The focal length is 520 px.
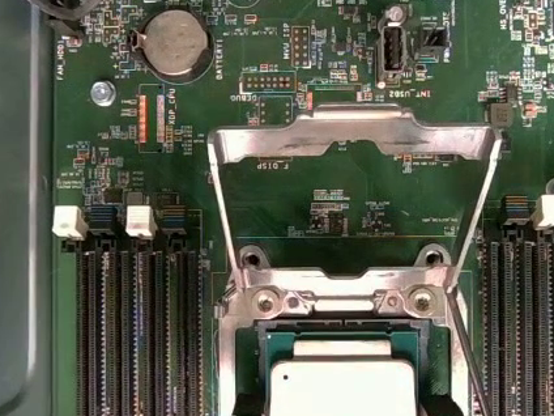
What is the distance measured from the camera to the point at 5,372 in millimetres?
147

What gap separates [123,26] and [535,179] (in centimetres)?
13.8

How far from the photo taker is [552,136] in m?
0.15

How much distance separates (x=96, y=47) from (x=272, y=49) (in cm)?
5.6

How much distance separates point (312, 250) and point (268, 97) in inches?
1.95

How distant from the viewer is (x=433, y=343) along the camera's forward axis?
153mm

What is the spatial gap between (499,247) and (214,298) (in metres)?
0.09

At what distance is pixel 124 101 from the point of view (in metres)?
0.17

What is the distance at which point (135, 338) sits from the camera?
0.526 feet

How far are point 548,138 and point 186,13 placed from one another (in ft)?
0.39

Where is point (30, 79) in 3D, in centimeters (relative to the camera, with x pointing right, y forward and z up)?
(-7.4, 16.0, 3.9)

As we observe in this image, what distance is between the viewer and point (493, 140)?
155 mm

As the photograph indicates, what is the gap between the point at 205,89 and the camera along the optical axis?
0.536ft

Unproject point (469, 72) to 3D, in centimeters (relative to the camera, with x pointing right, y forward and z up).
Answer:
(6.0, 15.7, 4.2)

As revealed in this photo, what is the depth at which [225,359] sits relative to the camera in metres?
0.16

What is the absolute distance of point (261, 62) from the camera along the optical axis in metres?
0.16

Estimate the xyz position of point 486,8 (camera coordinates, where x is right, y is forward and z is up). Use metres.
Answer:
(0.066, 0.157, 0.062)
